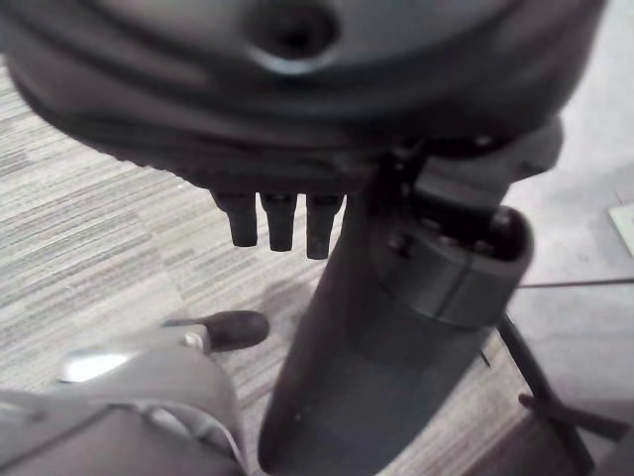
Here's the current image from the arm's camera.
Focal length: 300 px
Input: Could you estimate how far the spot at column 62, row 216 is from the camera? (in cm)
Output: 52.7
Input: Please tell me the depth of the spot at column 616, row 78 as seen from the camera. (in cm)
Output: 33.0
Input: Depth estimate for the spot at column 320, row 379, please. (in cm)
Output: 7.1
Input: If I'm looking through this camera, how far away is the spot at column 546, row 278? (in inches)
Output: 21.0
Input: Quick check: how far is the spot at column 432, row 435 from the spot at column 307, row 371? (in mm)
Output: 673
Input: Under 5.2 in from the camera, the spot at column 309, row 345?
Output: yes
